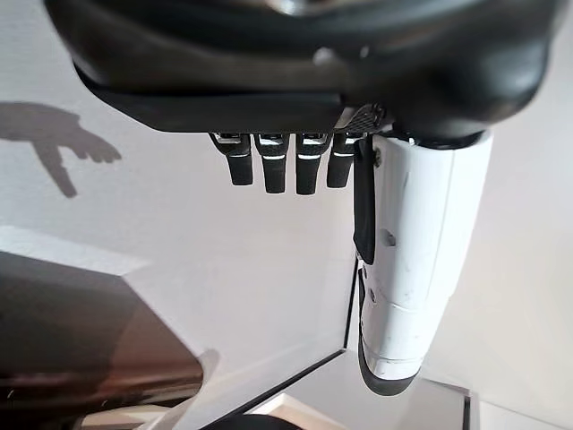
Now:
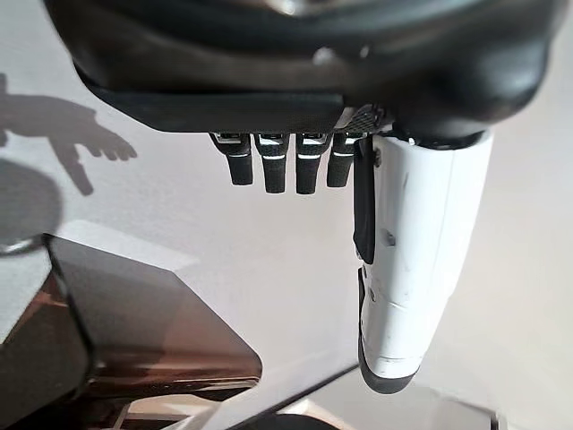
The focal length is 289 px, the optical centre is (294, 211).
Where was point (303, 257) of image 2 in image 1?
[272, 251]
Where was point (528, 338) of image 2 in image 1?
[497, 316]
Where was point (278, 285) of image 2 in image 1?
[247, 281]
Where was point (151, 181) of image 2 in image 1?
[89, 178]
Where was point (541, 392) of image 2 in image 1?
[510, 368]
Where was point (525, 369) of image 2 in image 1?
[495, 347]
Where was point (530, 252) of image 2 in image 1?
[497, 233]
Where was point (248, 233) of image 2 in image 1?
[209, 229]
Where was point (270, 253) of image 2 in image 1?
[236, 248]
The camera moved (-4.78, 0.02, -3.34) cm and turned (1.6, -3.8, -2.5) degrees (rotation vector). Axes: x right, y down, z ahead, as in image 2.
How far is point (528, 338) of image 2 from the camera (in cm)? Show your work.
In image 1: (497, 316)
Lens distortion: small
Corrected for the turn = (497, 316) rotated by (-1.6, 3.8, 2.5) degrees = (524, 341)
Parallax in x = 524 - 528 = -4 px, too small to triangulate
Depth by eye ~ 132.6 cm
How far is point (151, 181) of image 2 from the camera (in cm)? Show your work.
In image 1: (89, 178)
Lens distortion: small
Corrected for the turn = (89, 178) rotated by (-1.6, 3.8, 2.5) degrees = (118, 179)
Parallax in x = 118 - 151 = -33 px
Pixels from centre = 118 - 294 = -176 px
Depth = (focal length * move right - pixels from centre * move ahead) / parallax = (289 * (-4.78) - (-176) * (-3.34)) / (-33) = (-1381.42 - 587.84) / (-33) = -1969.26 / (-33) = 59.7 cm
